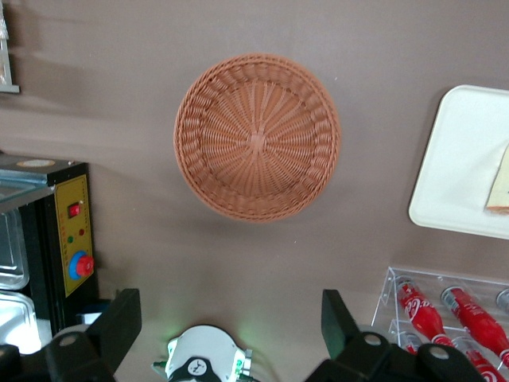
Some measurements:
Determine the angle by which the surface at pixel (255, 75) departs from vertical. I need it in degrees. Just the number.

39

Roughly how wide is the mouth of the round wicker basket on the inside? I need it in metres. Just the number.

0.276

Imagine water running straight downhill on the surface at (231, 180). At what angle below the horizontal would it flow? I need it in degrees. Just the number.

2

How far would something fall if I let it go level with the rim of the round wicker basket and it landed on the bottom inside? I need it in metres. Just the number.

0.045

